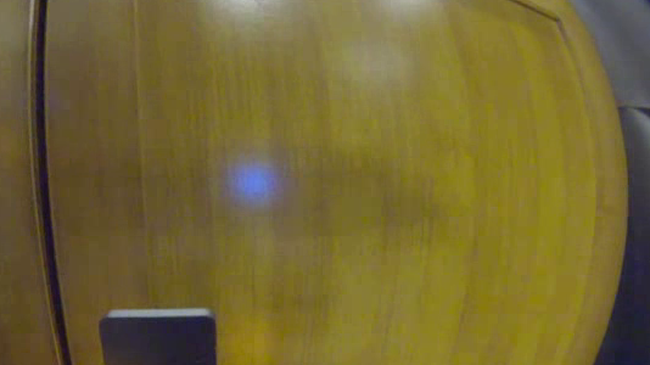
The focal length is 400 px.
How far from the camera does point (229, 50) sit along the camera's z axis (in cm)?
13.5

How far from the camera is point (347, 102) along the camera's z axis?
0.15 meters

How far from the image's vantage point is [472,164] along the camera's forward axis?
6.42 inches

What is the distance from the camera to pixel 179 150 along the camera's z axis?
0.13m

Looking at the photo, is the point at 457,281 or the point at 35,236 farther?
the point at 457,281

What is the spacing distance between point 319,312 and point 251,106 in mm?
90

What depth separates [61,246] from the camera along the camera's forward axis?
117 mm

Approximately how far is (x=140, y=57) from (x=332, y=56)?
0.07 meters

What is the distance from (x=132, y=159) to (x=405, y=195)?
10.3cm

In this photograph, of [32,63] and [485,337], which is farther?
[485,337]

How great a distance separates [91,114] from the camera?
0.12 m

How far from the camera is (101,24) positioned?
12.1cm

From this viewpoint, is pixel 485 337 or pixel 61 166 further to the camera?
pixel 485 337

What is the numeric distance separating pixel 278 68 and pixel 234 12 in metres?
0.03

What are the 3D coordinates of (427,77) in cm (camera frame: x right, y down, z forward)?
(4.6, -5.1, 15.7)

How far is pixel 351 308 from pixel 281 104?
0.09 m

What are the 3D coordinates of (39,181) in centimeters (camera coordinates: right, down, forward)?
(-10.1, -0.5, 11.5)

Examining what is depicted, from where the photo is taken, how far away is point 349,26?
0.15 m

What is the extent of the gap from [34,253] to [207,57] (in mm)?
107

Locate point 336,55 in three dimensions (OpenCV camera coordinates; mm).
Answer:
(8, -55, 146)

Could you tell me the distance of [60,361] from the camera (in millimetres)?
115
